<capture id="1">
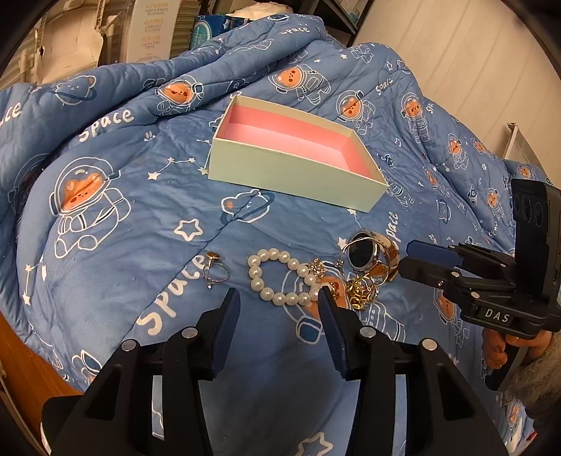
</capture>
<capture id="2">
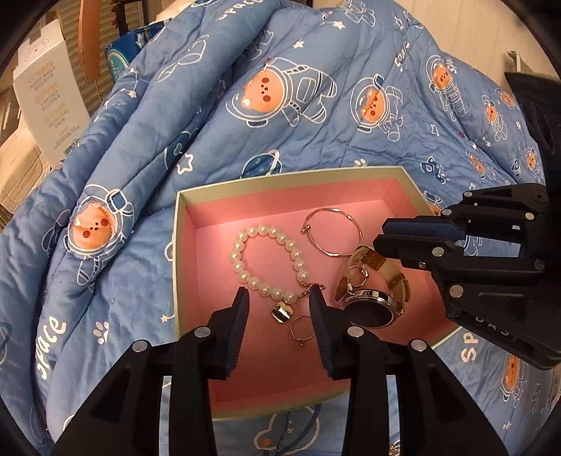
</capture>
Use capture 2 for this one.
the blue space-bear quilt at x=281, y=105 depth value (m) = 0.179
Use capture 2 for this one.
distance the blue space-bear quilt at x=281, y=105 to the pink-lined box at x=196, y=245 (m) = 0.151
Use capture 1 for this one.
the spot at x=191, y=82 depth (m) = 0.240
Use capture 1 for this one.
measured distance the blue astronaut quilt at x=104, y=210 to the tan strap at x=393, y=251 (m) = 0.289
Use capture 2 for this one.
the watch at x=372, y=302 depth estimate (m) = 0.122
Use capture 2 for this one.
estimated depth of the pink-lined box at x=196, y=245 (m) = 0.173
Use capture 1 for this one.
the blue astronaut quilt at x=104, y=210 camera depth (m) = 0.133
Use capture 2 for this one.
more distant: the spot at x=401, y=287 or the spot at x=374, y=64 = spot at x=374, y=64
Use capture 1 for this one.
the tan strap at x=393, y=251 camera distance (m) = 0.220
